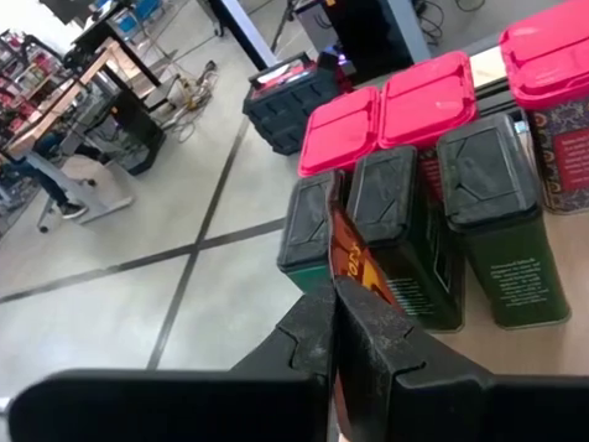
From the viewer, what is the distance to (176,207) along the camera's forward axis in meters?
2.695

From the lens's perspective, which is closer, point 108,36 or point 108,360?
point 108,360

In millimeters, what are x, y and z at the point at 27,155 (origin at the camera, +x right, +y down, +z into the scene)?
(-1940, -477, 2908)

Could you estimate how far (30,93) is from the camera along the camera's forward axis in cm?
300.4

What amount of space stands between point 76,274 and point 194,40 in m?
3.378

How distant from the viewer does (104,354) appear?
207.3cm

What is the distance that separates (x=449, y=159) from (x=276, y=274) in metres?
1.611

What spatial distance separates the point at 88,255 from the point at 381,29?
8.259ft

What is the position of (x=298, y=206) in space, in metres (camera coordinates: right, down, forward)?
(0.002, -0.007, 0.203)

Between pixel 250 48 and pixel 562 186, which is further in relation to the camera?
pixel 250 48

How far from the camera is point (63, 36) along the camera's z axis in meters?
3.495

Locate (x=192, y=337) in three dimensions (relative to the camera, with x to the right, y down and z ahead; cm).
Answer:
(-45.7, 52.1, 179.2)

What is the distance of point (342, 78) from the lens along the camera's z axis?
1.903 metres

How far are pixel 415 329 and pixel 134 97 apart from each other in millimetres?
3840

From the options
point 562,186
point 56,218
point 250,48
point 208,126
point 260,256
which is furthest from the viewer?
point 56,218

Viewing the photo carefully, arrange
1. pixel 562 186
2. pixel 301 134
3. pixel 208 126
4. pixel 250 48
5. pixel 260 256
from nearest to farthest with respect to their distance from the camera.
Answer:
pixel 562 186 → pixel 260 256 → pixel 301 134 → pixel 250 48 → pixel 208 126

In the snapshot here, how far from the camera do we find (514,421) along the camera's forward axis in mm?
35

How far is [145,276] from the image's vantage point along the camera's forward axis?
92.45 inches

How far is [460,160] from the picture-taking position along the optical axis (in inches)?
6.39

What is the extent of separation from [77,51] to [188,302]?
2523mm

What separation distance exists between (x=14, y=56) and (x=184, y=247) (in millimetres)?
2230

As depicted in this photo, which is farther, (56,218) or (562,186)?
(56,218)

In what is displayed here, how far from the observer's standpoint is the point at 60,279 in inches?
117.33
